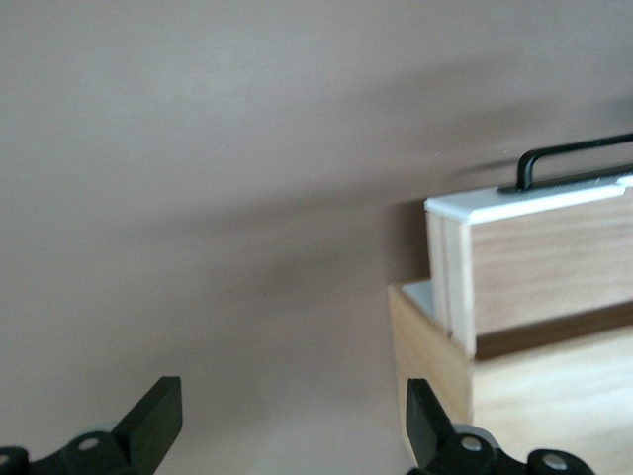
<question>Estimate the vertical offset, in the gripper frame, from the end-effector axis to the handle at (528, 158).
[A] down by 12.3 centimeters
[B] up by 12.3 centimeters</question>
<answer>[B] up by 12.3 centimeters</answer>
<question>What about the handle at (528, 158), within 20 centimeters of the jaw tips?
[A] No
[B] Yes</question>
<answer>[A] No</answer>
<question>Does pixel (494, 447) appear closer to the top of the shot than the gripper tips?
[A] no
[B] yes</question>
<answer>[A] no</answer>
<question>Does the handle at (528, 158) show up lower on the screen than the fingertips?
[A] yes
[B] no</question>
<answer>[B] no</answer>
